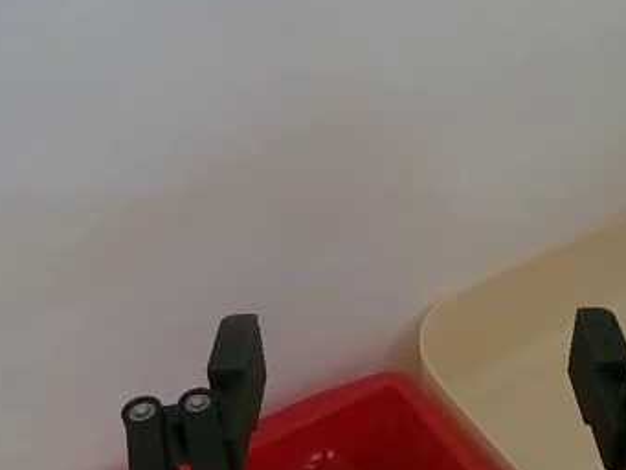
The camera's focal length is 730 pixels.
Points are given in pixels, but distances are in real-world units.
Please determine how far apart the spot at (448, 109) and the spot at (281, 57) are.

~100 mm

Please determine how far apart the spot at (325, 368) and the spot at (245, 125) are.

~160 mm

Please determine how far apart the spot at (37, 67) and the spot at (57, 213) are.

~54 mm

